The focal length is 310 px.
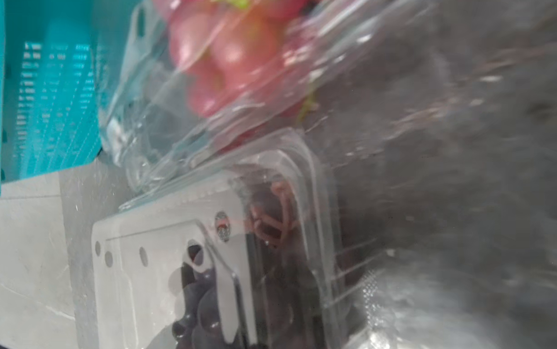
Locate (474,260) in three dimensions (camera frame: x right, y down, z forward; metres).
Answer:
(0.068, 0.028, 0.100)

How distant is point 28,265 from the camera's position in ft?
2.19

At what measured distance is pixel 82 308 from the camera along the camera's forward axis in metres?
0.58

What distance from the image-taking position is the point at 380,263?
0.13 metres

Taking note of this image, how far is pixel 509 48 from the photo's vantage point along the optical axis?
0.09 metres

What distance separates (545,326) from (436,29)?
0.321 ft

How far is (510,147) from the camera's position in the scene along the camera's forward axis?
0.306 ft

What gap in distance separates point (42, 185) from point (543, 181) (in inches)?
34.11

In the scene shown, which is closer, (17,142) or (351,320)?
(351,320)

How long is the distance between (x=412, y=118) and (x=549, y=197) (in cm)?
5.0

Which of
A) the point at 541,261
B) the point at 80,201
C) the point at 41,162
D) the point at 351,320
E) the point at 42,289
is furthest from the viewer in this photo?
the point at 42,289

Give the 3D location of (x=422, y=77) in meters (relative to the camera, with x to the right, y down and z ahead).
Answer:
(0.054, -0.033, 0.113)

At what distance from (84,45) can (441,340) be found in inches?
10.36

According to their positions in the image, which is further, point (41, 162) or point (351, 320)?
point (41, 162)

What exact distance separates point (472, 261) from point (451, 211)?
0.02 m

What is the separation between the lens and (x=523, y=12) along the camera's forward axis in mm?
92

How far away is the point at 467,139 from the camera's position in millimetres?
102

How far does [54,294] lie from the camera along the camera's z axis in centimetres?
68.5

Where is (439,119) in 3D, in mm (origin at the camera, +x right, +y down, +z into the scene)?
(58, -18, 109)

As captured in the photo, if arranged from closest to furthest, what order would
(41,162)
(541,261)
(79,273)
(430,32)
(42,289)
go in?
(541,261) → (430,32) → (41,162) → (79,273) → (42,289)

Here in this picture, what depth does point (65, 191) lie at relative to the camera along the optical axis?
63.3cm

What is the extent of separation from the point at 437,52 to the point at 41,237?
0.83 m

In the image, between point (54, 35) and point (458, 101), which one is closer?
point (458, 101)
